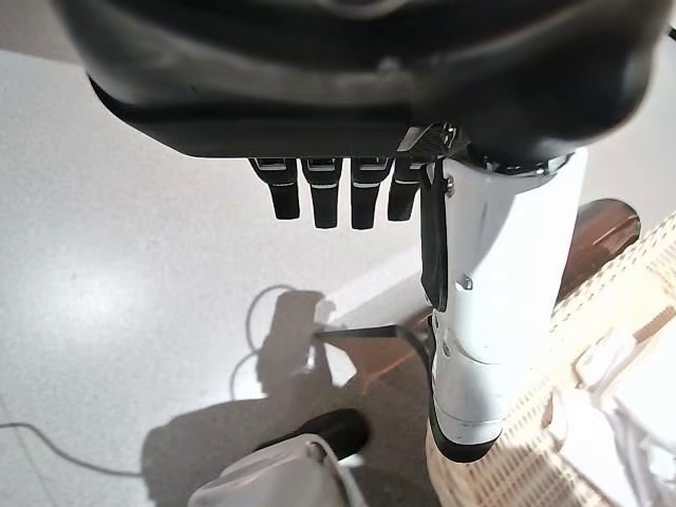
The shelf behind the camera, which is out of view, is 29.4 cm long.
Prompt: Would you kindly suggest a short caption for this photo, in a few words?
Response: Robot hand above a pale floor

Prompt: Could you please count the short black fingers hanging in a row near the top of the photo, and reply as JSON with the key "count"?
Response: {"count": 4}

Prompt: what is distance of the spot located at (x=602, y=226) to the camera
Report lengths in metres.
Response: The spot located at (x=602, y=226) has a depth from the camera of 0.356 meters.

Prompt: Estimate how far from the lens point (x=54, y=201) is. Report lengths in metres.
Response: Looking through the camera, point (x=54, y=201) is about 0.555 meters away.

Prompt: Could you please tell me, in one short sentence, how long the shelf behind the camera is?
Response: The shelf behind the camera is 29.4 cm long.

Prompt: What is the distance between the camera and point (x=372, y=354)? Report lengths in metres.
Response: Point (x=372, y=354) appears at a camera distance of 0.568 meters.

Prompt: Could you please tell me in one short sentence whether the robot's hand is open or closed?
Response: The robot's hand appears to be open.

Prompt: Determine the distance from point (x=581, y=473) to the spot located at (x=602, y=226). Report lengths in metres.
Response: From point (x=581, y=473) to the spot located at (x=602, y=226) it is 0.233 meters.

